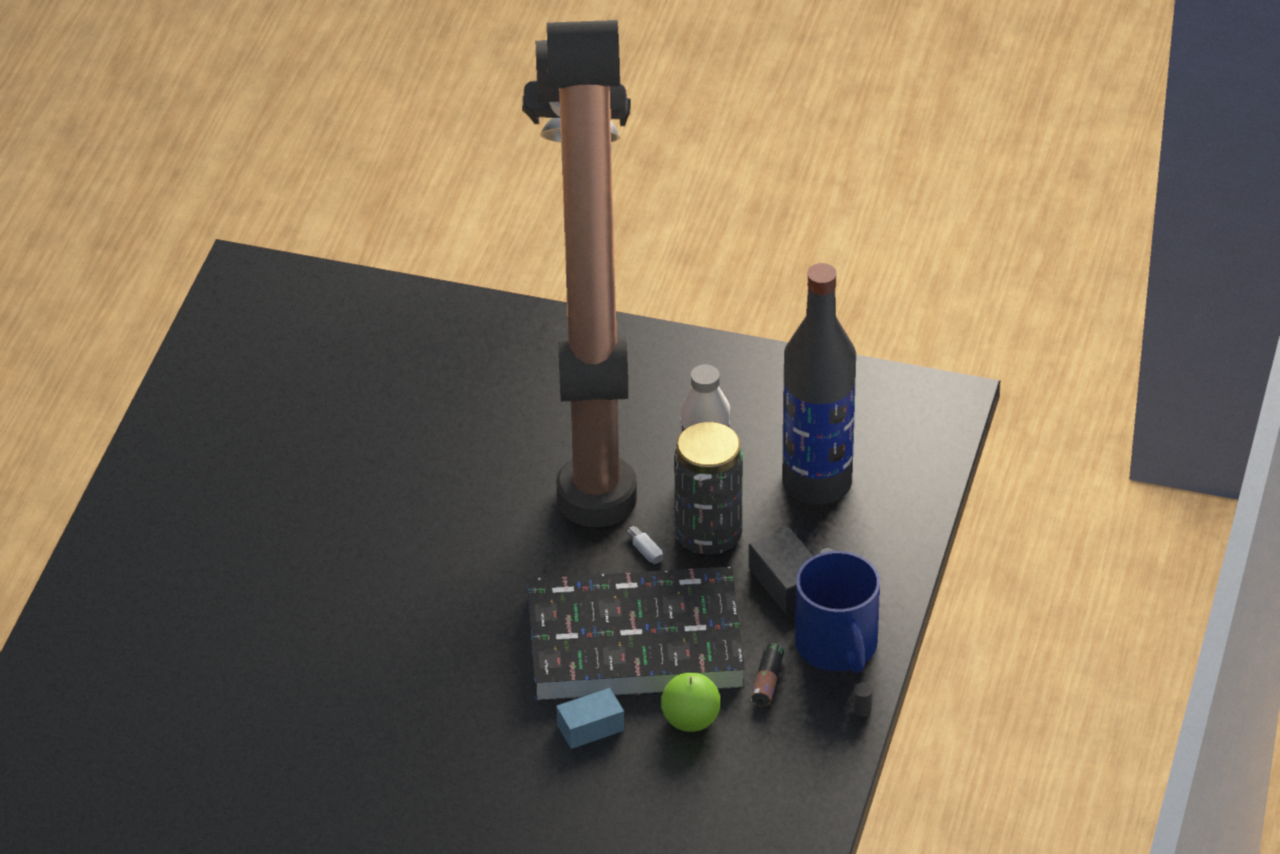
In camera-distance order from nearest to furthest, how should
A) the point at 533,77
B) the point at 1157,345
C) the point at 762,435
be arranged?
the point at 762,435
the point at 1157,345
the point at 533,77

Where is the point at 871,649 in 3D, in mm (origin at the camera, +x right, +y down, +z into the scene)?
(239, 229, 4413)

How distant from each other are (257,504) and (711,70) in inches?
77.58

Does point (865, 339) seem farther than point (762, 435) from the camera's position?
Yes

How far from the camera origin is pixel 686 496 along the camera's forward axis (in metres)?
4.47

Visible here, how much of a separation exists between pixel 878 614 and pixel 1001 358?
1585mm

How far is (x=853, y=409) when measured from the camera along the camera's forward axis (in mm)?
4519

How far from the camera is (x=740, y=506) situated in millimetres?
4505

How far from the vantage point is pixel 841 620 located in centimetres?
435.6

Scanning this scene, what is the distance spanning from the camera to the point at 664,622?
4.42 m

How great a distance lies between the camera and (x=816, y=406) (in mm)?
4480

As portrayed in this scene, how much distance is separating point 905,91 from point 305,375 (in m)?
1.84

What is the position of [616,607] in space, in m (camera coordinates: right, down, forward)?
(-0.024, 0.187, 4.439)

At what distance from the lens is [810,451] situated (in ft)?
14.85

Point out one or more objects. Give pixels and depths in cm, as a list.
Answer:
- plug (645, 545): 452.2 cm

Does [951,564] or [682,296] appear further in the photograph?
[682,296]

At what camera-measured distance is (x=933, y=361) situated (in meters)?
5.93

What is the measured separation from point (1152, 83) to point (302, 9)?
128.9 cm
